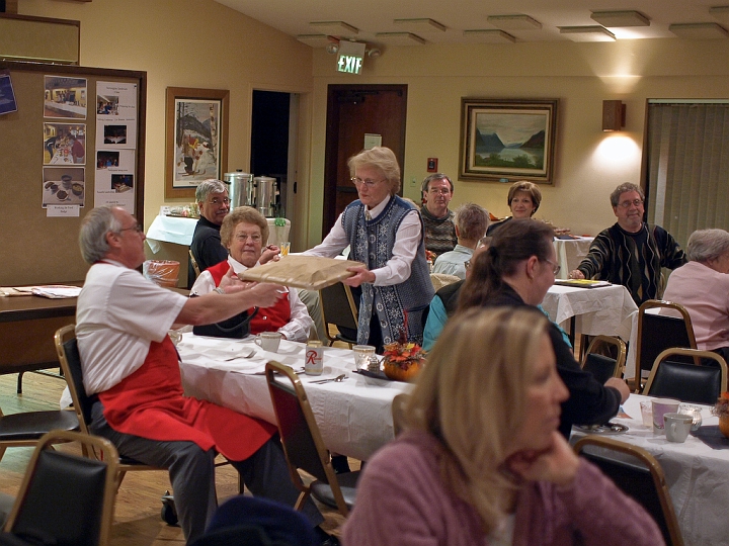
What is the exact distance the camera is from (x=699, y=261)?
458 centimetres

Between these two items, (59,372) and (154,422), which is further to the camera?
(59,372)

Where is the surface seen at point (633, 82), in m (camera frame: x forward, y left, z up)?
(8.91, -2.62, 1.86)

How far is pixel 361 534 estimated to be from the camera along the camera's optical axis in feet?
4.55

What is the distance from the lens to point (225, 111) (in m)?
10.1

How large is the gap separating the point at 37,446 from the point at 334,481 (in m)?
0.92

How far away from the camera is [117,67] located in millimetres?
8844

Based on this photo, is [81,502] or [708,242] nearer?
[81,502]

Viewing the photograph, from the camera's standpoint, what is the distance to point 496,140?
32.0 ft

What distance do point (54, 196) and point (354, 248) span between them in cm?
180

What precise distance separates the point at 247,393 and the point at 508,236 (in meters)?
1.21

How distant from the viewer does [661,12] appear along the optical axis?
25.3 feet

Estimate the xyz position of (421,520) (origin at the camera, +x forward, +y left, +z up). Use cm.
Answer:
(138, -9, -37)

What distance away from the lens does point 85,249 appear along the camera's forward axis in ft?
10.2

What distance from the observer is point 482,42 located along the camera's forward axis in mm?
9672

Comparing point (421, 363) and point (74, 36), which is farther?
point (74, 36)

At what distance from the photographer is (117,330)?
3.02 m

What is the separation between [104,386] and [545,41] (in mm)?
7380

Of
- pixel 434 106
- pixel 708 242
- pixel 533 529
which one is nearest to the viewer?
pixel 533 529

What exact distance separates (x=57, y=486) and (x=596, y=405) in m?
1.39

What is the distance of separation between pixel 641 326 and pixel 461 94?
5.89m

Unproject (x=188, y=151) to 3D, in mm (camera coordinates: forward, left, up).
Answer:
(9711, 1865, 1295)

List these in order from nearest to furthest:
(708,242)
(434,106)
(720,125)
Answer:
1. (708,242)
2. (720,125)
3. (434,106)
